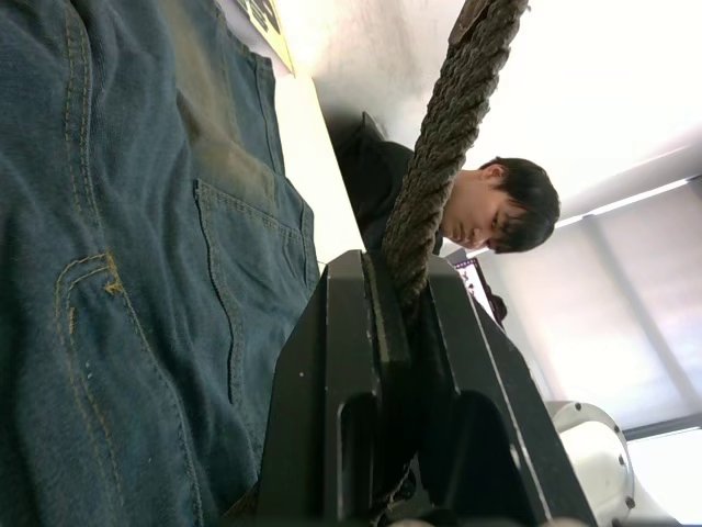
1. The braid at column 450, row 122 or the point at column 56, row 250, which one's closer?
The braid at column 450, row 122
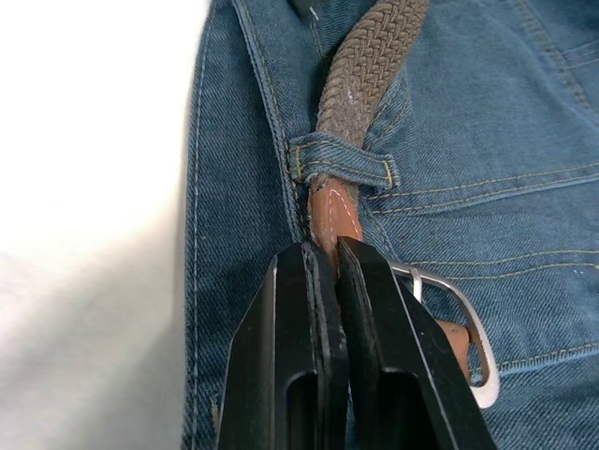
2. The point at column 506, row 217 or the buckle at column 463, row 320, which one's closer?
The buckle at column 463, row 320
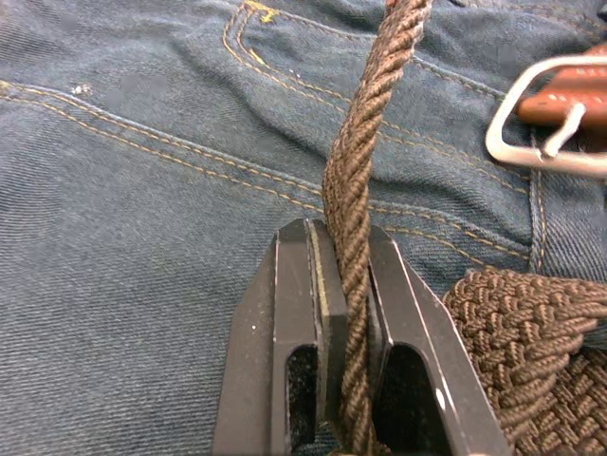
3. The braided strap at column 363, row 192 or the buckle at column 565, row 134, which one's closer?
The braided strap
